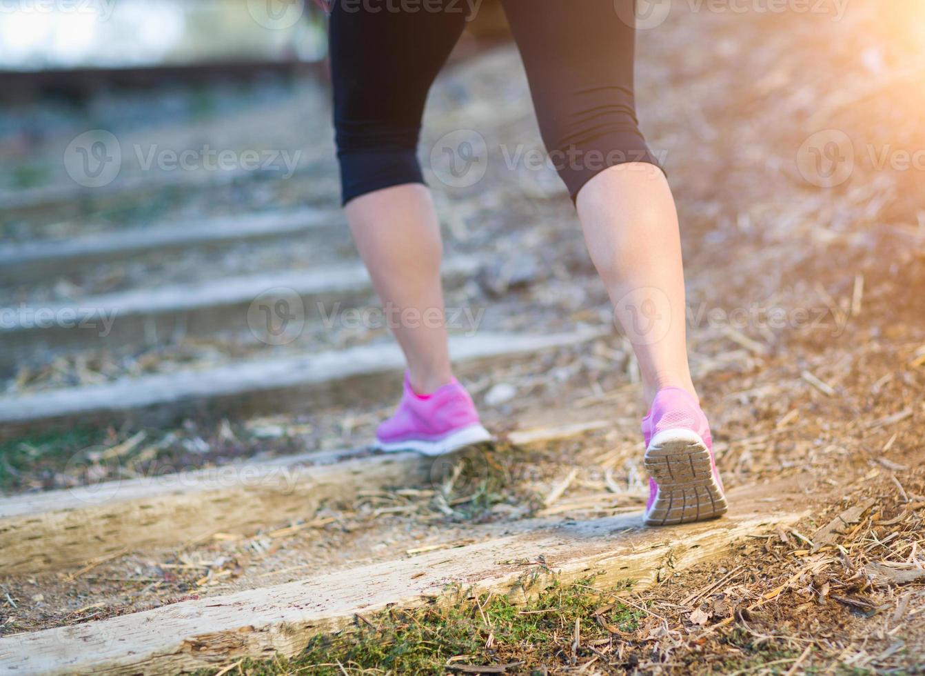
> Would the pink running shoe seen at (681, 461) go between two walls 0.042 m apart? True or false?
false
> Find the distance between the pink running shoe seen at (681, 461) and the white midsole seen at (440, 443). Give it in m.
0.47 m
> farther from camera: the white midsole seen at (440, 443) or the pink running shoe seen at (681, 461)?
the white midsole
